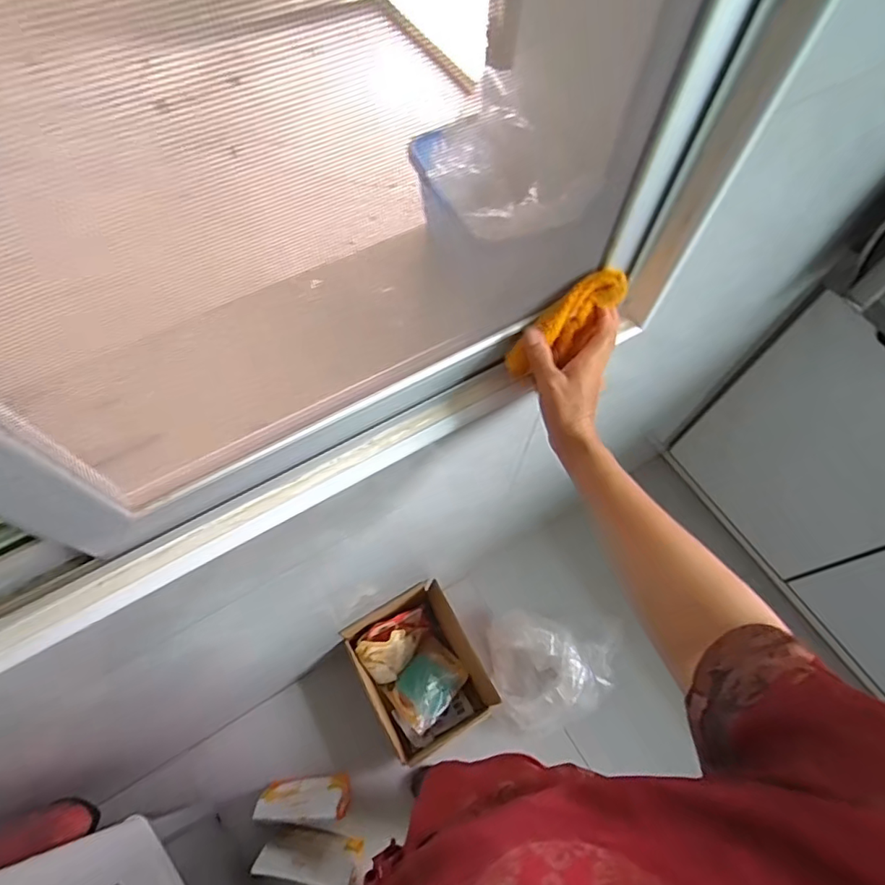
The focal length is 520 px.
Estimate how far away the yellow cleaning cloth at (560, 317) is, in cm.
53.1
